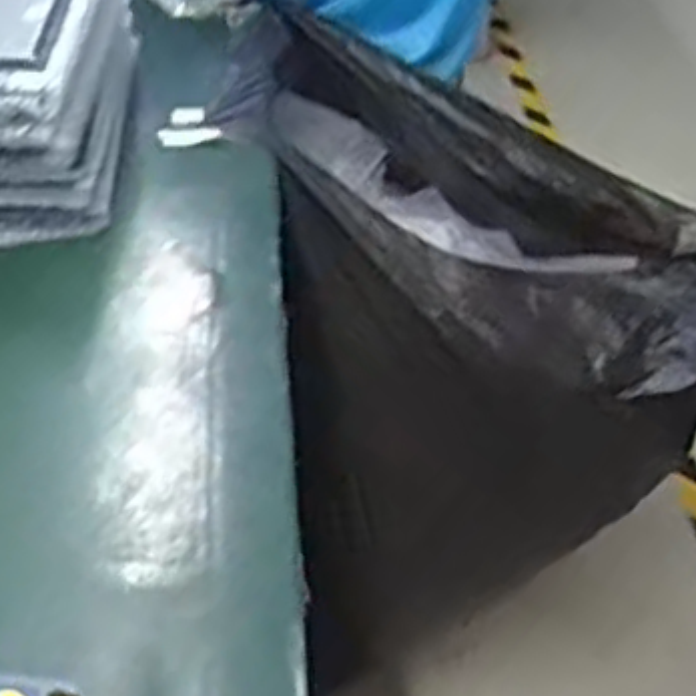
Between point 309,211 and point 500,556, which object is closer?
point 309,211

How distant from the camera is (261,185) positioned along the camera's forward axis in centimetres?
92.1

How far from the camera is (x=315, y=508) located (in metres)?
1.369

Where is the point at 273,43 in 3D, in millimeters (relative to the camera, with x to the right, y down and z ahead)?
(-76, -312, 1241)

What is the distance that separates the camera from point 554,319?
1178 mm

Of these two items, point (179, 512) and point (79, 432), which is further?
point (79, 432)

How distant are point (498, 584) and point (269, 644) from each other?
0.893 metres

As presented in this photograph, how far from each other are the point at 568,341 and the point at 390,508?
0.310 m

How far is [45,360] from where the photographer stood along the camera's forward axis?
752 millimetres

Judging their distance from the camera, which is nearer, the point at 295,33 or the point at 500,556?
the point at 295,33

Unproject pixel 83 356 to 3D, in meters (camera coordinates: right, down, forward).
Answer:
(-0.169, 0.005, 0.755)

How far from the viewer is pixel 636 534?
1.455 m

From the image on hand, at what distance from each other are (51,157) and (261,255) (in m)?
0.156

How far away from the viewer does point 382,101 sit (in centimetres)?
125.6

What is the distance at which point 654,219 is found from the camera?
1199 millimetres

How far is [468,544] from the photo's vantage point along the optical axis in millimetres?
1380

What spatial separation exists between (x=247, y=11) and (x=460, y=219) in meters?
0.317

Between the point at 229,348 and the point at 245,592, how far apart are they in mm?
210

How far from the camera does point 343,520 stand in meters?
1.376

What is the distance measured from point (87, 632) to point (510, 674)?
898mm

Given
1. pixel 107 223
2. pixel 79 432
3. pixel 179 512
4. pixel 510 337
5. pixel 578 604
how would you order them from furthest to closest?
pixel 578 604 > pixel 510 337 > pixel 107 223 > pixel 79 432 > pixel 179 512

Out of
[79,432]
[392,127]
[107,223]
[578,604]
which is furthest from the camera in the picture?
[578,604]

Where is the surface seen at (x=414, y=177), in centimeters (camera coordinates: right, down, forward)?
(7.4, -18.9, 134.2)
